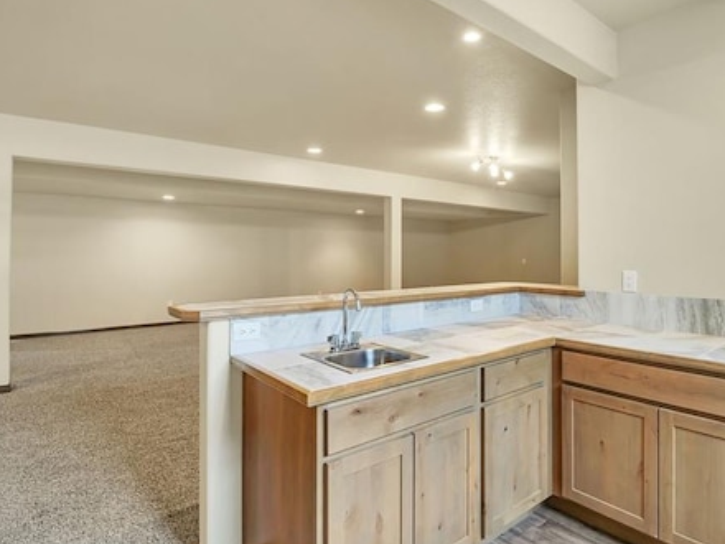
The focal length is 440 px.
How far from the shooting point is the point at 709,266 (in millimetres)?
2185

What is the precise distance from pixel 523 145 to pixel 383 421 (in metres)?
4.39

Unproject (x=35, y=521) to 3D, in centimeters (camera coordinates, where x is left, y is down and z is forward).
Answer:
(159, 122, 227)

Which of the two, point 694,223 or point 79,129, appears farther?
point 79,129

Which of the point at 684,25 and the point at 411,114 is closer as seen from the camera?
the point at 684,25

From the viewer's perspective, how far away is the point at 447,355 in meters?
1.83

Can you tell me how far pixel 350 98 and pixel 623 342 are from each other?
2702mm

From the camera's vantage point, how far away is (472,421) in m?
1.83

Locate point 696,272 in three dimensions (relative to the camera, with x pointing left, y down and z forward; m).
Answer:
(-1.75, 0.00, 2.23)

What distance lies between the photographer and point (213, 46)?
277 centimetres

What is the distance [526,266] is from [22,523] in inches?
401

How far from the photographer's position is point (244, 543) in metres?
1.88

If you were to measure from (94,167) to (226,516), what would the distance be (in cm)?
407

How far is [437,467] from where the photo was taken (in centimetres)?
170

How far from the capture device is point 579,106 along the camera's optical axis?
2.71 m

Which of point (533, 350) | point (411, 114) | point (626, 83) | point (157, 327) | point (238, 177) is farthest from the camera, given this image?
point (157, 327)

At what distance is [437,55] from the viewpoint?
9.21 feet

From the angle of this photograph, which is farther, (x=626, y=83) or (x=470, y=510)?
(x=626, y=83)

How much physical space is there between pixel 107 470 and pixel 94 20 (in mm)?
2590

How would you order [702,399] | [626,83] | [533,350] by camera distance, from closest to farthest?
[702,399] → [533,350] → [626,83]

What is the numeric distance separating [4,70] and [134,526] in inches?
122

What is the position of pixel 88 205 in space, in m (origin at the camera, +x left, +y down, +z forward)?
(4.53, -1.11, 7.61)

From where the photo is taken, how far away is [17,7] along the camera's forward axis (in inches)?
93.4
